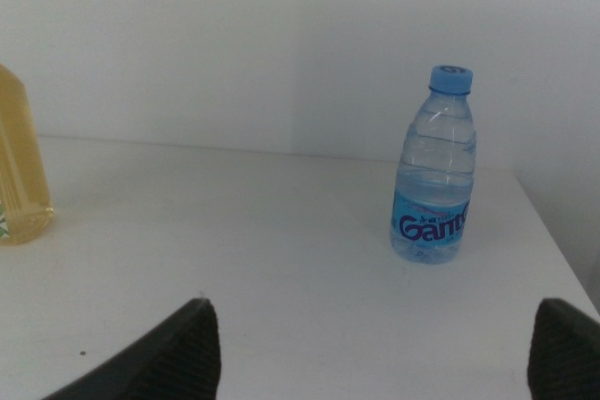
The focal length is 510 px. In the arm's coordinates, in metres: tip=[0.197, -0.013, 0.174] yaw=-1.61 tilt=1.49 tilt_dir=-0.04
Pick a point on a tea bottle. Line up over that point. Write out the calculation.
Tea bottle: pixel (9, 155)
Spot straight below the gripper: below the image
Error right in the image ~ -0.263 m
Error up in the image ~ 0.274 m
Image right, in the arm's axes = (cos(yaw), sin(yaw)) = (cos(-1.61), sin(-1.61)) = (-0.039, -0.999)
Image up, in the arm's axes = (-sin(yaw), cos(yaw)) = (0.999, -0.039)
Move = error right * image right + error up * image up = -0.263 * (-0.039, -0.999) + 0.274 * (0.999, -0.039) = (0.284, 0.252) m
New position = tip + move = (0.197, -0.013) + (0.284, 0.252) = (0.481, 0.239) m
Distance to move = sqrt(0.284**2 + 0.252**2) = 0.380 m
Lined up before moving (within 0.02 m)? 0.380 >= 0.02, so no
